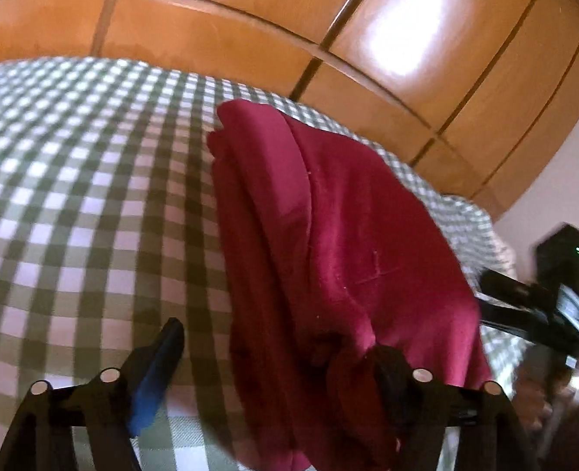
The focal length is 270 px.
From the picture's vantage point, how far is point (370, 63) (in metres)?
0.450

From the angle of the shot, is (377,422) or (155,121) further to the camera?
(155,121)

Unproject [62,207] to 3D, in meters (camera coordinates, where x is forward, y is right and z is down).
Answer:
(0.112, -0.129, -0.019)

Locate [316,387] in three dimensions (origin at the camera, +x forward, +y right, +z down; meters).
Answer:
(0.087, 0.011, 0.056)

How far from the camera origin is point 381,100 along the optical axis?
52.6 centimetres

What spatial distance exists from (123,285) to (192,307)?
0.035 m

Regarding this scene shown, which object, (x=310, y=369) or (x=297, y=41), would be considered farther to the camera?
(x=297, y=41)

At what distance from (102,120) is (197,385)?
0.784ft

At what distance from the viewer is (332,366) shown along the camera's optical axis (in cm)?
8.7

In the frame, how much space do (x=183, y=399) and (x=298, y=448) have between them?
2.01 inches

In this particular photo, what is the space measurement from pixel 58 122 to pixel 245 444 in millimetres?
282

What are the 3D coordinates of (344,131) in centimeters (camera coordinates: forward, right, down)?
(52.1, 11.8, -21.9)

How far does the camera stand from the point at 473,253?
0.566m

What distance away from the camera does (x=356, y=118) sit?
55.1 cm

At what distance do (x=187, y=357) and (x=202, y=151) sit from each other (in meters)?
0.176

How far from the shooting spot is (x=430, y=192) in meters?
0.568

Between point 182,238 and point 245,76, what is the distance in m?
0.408

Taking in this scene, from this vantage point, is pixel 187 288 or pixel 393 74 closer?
pixel 187 288

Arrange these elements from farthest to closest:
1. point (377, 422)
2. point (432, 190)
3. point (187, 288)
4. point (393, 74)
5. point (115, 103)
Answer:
1. point (432, 190)
2. point (393, 74)
3. point (115, 103)
4. point (187, 288)
5. point (377, 422)

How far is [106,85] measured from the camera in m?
0.232

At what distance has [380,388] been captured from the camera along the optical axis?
0.071 meters

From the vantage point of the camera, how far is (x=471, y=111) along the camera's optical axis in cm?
56.3

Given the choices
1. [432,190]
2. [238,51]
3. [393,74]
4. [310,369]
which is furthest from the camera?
[432,190]
